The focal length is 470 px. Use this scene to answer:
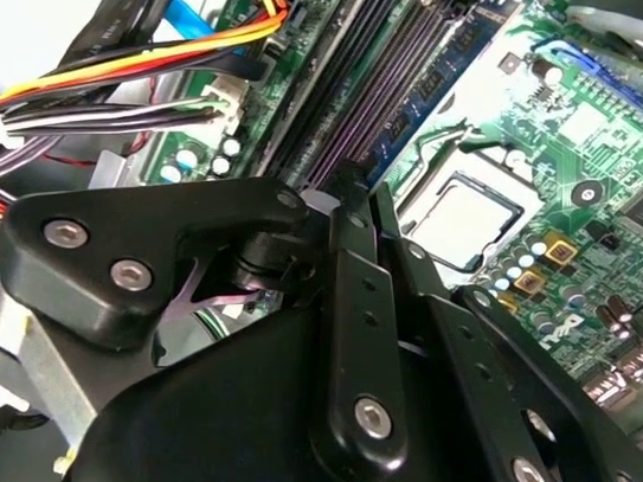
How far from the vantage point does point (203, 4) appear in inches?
6.26

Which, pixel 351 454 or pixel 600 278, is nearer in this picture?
pixel 351 454

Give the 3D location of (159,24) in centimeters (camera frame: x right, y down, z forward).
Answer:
(-4.2, -5.6, 11.7)

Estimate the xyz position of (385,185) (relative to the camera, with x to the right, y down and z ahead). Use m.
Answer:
(0.022, -0.019, 0.164)

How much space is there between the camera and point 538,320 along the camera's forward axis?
0.733 ft

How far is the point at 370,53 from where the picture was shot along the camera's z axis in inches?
6.15

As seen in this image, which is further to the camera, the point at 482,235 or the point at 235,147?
the point at 482,235

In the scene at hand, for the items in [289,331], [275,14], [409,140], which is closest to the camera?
[289,331]

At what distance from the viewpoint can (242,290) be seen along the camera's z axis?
0.12 meters

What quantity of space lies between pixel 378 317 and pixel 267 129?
0.339 feet

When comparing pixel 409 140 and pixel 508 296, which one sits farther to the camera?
pixel 508 296

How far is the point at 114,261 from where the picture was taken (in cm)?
7.6

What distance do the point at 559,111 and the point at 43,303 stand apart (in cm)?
17.4

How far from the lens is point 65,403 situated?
0.233ft

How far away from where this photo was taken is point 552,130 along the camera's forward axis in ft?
0.57

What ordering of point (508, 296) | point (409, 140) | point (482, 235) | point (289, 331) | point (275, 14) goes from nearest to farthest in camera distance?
point (289, 331)
point (275, 14)
point (409, 140)
point (482, 235)
point (508, 296)

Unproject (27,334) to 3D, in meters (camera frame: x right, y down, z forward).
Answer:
(-0.048, 0.015, 0.076)

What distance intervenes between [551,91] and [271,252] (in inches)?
4.70

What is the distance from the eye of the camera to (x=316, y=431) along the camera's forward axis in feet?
0.22

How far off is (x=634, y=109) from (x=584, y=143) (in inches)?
0.77

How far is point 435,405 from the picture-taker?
0.09m

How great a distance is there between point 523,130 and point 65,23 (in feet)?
0.59

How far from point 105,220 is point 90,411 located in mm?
33
